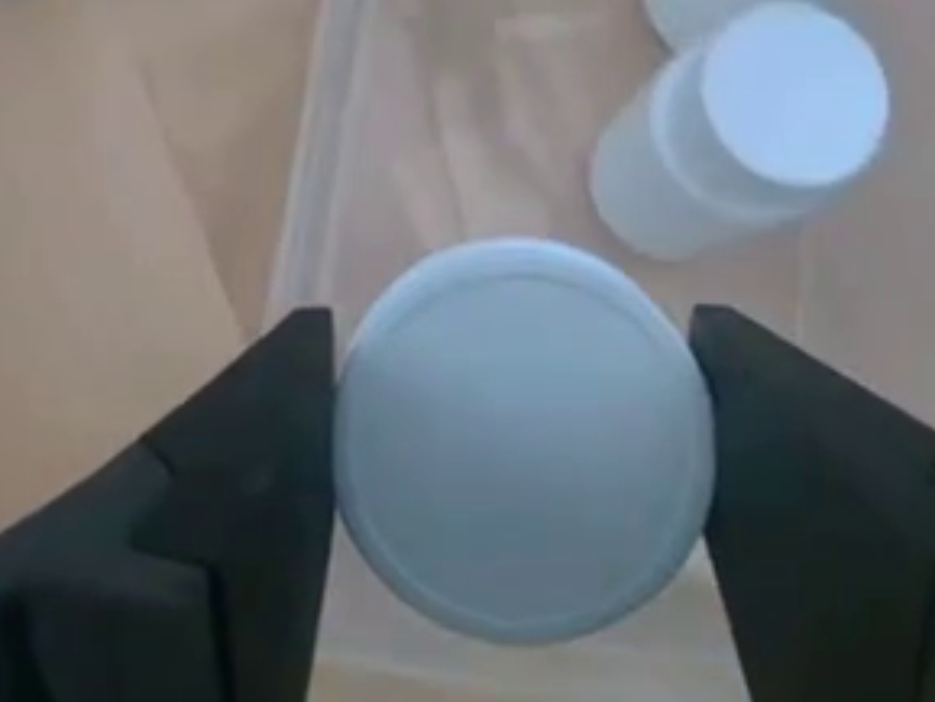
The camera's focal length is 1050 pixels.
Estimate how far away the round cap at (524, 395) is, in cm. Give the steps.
Real size: about 3.6 cm
Endpoints: (524, 241), (524, 642)
Size in the image = 642 - 241 = 401 px
Depth = focal length * real size / size in the image = 1050 * 3.6 / 401 = 9.4 cm
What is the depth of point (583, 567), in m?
0.095
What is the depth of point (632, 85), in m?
0.267
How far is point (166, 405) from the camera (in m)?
0.244
